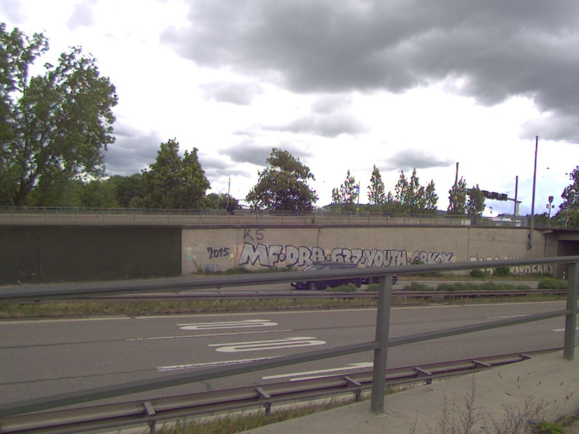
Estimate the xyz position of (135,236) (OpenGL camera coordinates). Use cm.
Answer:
(-1124, -141, -3239)

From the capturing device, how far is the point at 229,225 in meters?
36.2

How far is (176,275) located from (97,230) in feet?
20.5

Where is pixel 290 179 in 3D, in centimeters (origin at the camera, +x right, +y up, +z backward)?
(15, 383, -4788)

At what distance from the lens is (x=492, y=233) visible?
55.3 m

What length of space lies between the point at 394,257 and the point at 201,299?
98.3 feet

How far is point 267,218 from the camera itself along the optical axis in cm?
4549

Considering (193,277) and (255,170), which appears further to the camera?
(255,170)

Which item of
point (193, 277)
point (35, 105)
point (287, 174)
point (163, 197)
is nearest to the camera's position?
point (193, 277)

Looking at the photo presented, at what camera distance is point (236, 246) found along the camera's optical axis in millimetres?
36528

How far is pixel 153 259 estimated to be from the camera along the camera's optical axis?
109 feet

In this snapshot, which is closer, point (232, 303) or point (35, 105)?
point (232, 303)

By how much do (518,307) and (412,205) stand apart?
44933 mm

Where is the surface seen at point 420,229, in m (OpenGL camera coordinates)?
(14.34, -1.37, -48.22)

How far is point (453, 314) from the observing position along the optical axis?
21.9 m

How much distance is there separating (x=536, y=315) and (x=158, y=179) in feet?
108

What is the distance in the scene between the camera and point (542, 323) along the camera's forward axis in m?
21.3

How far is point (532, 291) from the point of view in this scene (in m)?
33.1

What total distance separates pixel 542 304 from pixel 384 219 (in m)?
19.0

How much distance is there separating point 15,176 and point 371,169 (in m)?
41.0

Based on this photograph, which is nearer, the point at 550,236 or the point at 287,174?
the point at 287,174

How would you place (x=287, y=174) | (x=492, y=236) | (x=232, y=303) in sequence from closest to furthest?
(x=232, y=303), (x=287, y=174), (x=492, y=236)

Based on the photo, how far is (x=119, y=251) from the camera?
31878mm
